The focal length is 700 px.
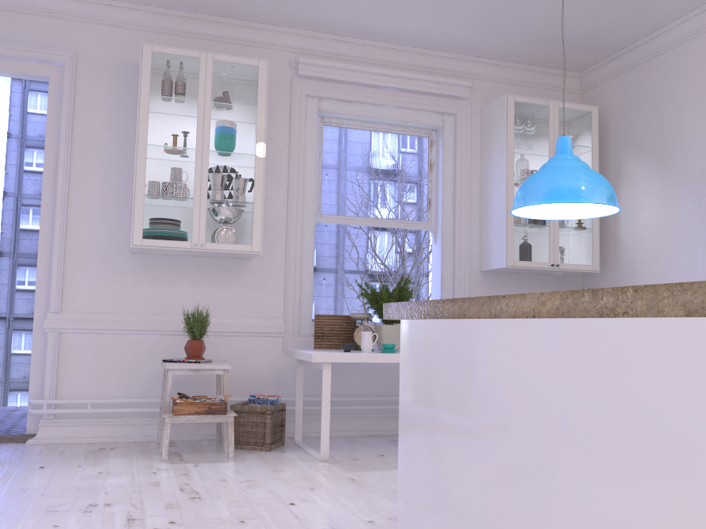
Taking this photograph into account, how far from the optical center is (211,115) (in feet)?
15.0

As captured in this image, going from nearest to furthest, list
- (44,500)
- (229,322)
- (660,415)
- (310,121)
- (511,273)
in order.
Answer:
(660,415) → (44,500) → (229,322) → (310,121) → (511,273)

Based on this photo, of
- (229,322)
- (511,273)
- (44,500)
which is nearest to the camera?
(44,500)

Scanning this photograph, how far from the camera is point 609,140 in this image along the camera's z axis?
219 inches

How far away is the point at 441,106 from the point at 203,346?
2.66 m

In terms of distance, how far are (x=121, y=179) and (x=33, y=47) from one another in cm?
101

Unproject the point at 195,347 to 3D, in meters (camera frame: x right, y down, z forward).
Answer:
(-0.96, 0.51, 4.30)

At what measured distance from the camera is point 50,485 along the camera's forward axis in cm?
330

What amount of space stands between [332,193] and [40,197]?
13.1 feet

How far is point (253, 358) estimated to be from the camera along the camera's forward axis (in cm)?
492

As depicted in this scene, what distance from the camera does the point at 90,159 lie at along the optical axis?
4687 millimetres

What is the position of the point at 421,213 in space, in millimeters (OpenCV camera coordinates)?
(540, -402, 5564)

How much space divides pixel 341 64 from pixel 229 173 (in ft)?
4.17

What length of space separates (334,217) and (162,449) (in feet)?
7.11

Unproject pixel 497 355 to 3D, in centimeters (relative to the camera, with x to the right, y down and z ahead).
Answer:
(27, 17, 134)

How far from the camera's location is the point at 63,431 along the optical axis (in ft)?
14.7

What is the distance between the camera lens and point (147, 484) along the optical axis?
336 cm

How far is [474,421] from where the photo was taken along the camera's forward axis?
1414 mm

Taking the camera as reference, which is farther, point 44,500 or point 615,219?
point 615,219

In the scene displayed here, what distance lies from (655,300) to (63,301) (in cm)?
428

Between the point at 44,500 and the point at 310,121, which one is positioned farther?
the point at 310,121

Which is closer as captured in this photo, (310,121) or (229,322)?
(229,322)

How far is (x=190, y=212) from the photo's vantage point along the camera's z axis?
14.7 feet
